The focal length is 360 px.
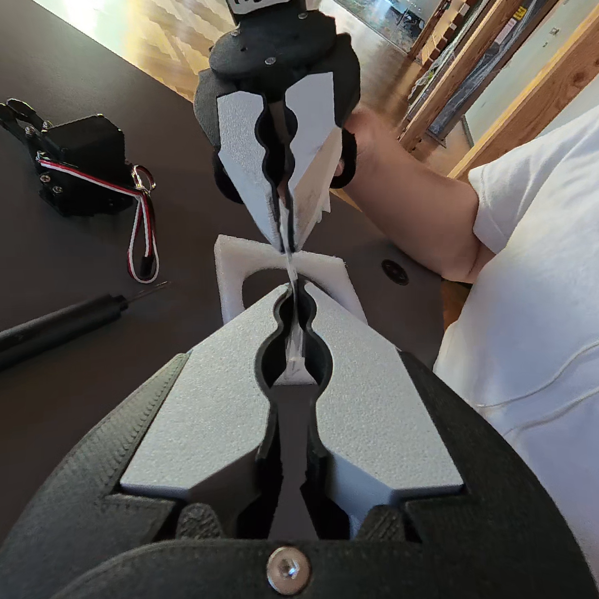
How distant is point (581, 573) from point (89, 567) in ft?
0.239

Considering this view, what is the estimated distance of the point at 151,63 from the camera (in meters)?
2.729

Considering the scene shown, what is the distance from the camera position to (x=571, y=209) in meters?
0.258

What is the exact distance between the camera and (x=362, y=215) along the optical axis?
1.420 feet

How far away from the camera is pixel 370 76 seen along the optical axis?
5.136m

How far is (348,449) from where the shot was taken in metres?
0.069

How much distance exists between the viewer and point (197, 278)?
255 mm

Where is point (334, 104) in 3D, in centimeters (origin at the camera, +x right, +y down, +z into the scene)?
(1.8, -9.3, 17.9)

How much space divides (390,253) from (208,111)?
263 mm

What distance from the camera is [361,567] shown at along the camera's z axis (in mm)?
48

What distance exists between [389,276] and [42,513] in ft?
1.155

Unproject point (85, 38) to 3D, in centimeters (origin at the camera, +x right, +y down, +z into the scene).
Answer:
(-21.7, -26.5, 38.6)

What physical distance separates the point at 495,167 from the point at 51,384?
15.90 inches

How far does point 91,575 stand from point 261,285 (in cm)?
23.7

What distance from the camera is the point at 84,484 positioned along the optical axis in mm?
64

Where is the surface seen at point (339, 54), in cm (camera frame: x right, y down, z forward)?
(2.2, -12.8, 19.8)

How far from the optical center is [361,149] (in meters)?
0.305
